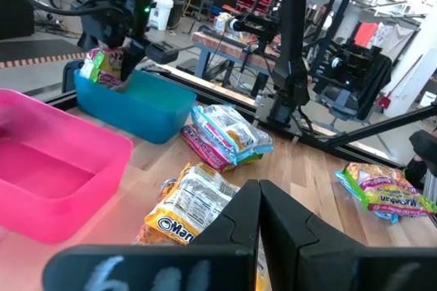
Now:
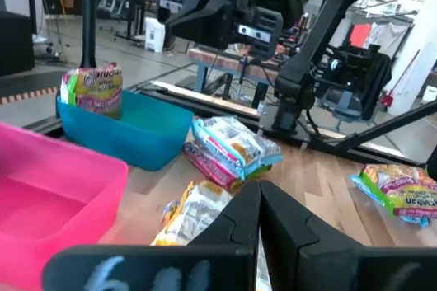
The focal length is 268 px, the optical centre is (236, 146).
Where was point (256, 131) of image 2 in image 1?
[252, 121]
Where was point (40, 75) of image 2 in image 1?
[40, 42]
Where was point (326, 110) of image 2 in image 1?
[324, 106]
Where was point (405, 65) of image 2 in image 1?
[406, 69]
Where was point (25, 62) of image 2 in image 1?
[25, 27]
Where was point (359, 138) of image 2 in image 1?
[348, 137]
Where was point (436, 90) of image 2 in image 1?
[434, 96]
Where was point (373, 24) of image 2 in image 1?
[380, 24]
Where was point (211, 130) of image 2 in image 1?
[210, 117]
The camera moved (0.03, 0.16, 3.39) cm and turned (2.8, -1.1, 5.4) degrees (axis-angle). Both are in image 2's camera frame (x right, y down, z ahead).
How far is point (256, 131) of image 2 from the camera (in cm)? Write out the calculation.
Match in image 1: (252, 121)
Lens distortion: small
Corrected for the turn = (252, 121) rotated by (-2.8, 1.1, -5.4) degrees = (255, 132)
Disparity in x = 255 - 256 = -1 px, too small to triangulate
Depth by eye ~ 65.5 cm
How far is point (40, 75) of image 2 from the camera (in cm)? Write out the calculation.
Match in image 1: (40, 42)
Lens distortion: small
Corrected for the turn = (40, 42) rotated by (-2.8, 1.1, -5.4) degrees = (43, 76)
Disparity in x = 43 - 40 = 3 px, too small to triangulate
Depth by eye ~ 296.2 cm
